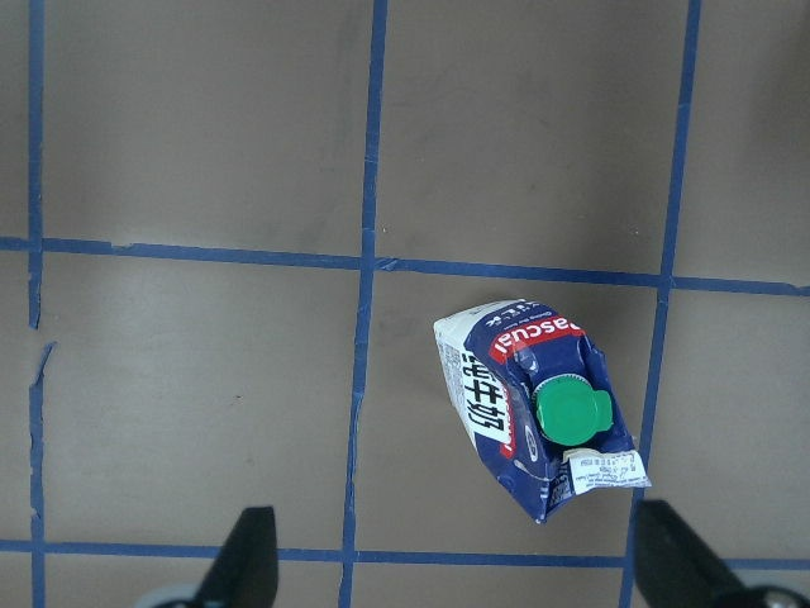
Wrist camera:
From the fingertips, how far forward (along the gripper axis) is the green cap? Give it in centimetres.
11.1
is the gripper right of the green cap
(yes/no)
no
